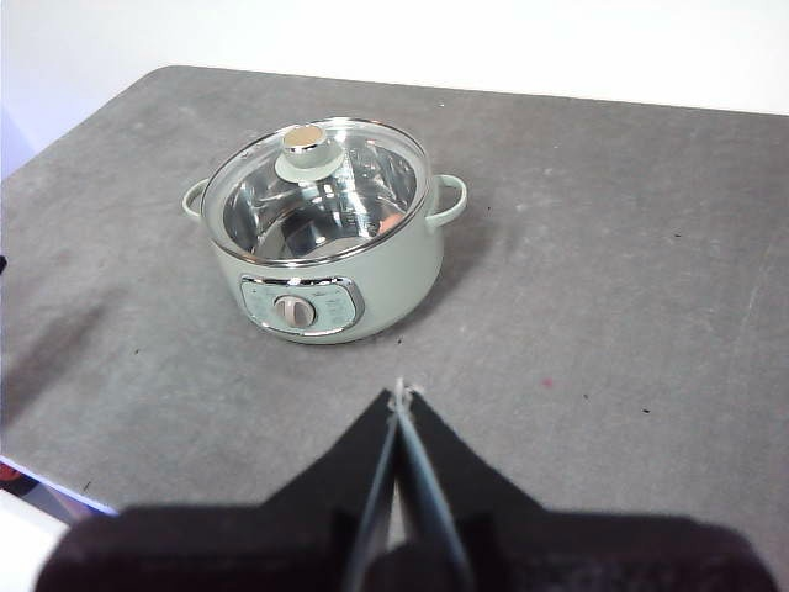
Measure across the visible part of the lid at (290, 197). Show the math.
Physical span ≈ 23.5 cm
Edge pixels: (202, 216), (426, 170)
Apparent span = √((426 - 202)² + (216 - 170)²) = 229 px
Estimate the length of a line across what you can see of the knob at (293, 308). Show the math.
Physical span ≈ 4.0 cm
Edge pixels: (281, 296), (309, 324)
Apparent span = √((309 - 281)² + (324 - 296)²) = 40 px
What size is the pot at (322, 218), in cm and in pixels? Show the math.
Physical span ≈ 23.5 cm
Edge pixels: (229, 286), (429, 172)
Apparent span = √((429 - 229)² + (286 - 172)²) = 230 px
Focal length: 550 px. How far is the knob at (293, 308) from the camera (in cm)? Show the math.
Depth = focal length · physical span / apparent span = 550 · 4.0 / 40 = 55.0 cm
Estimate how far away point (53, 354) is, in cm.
64.5
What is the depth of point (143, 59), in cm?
118.8
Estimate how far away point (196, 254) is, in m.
0.732
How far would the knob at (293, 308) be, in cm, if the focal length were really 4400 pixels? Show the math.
Depth = focal length · physical span / apparent span = 4400 · 4.0 / 40 = 440.0 cm
